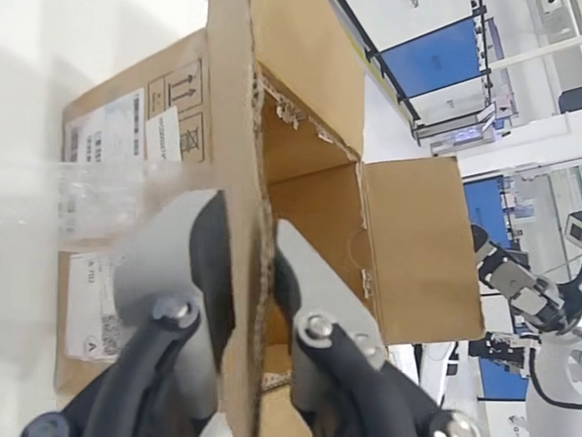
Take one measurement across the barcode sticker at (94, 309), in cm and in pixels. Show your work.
Physical size ~ 7.3 cm
Edges: (94, 253), (94, 359)
Apparent size = 359 - 253 = 106 px
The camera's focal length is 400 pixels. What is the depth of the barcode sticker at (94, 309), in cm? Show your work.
Depth = focal length * physical size / apparent size = 400 * 7.3 / 106 = 27.5 cm
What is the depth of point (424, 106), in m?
4.63
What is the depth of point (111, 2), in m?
0.40
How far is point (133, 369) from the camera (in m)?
0.08
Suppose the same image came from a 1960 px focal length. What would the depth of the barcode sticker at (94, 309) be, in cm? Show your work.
Depth = focal length * physical size / apparent size = 1960 * 7.3 / 106 = 135.0 cm
